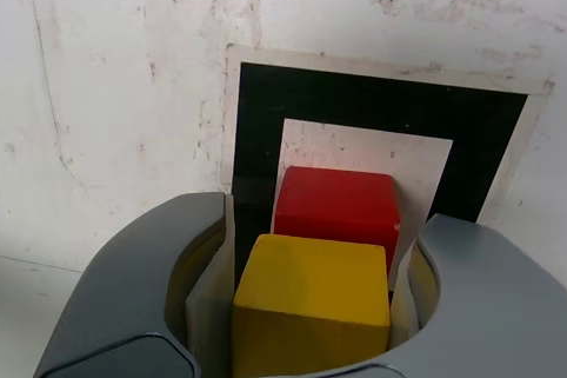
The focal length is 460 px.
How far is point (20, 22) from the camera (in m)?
0.17
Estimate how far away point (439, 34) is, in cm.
14.6
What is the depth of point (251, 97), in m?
0.17
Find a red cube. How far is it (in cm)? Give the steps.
Pixel: (324, 203)
Opposite edges: (278, 195), (399, 225)
Span in pixels = √((399 − 278)² + (225 − 195)²) = 125 px
True span ≈ 4.1 cm
Depth = focal length × true span ÷ span in pixels = 460 × 4.1 ÷ 125 = 15.1 cm
